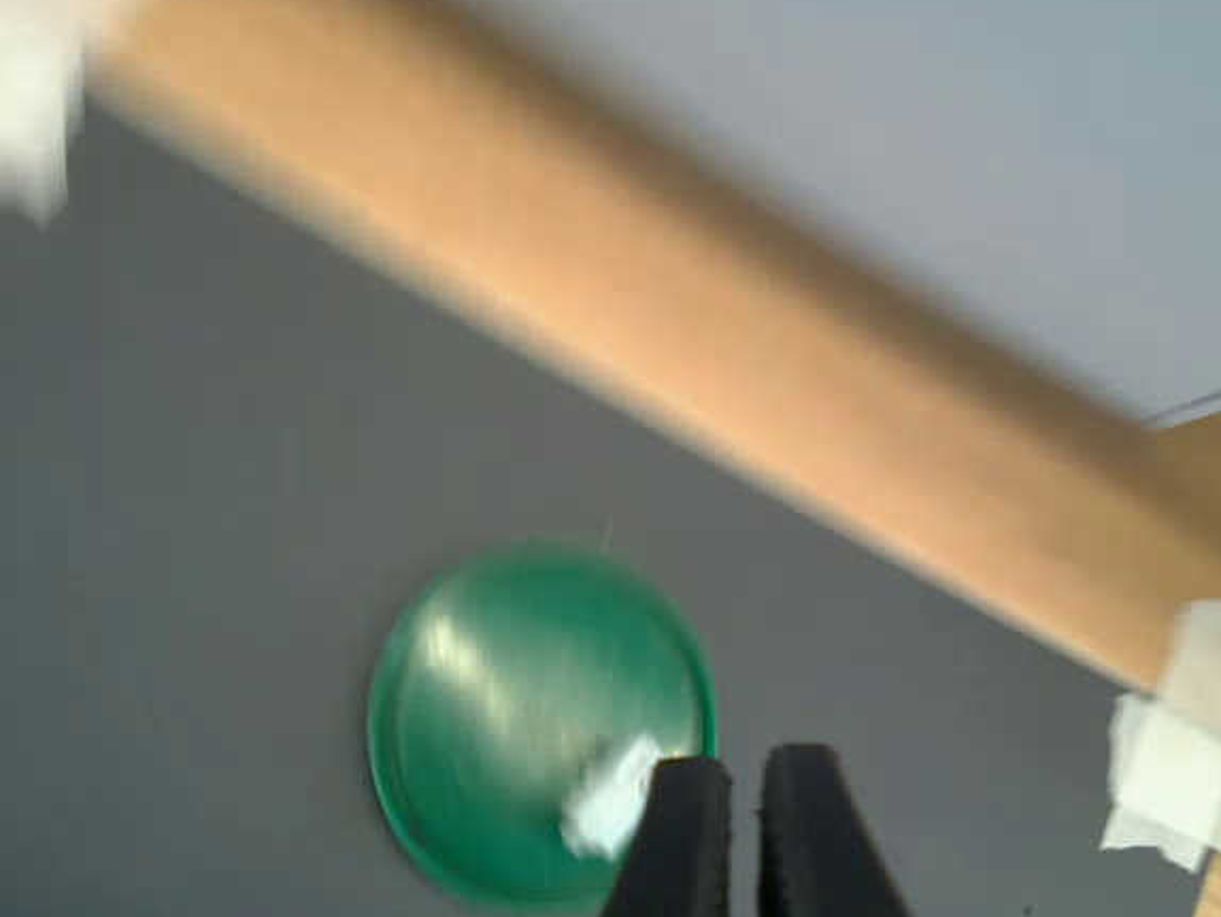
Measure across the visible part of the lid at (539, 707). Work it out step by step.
True span ≈ 8.9 cm
Opposite edges: (421, 869), (636, 577)
Apparent span = √((636 − 421)² + (869 − 577)²) = 363 px
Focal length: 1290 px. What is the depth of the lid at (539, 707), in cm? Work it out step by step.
Distance = focal length × true span / apparent span = 1290 × 8.9 / 363 = 31.6 cm
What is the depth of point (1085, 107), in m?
0.275
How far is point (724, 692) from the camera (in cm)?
34.1
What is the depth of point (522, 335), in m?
0.345
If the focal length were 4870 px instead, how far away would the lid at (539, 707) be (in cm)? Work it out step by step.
Distance = focal length × true span / apparent span = 4870 × 8.9 / 363 = 119.4 cm
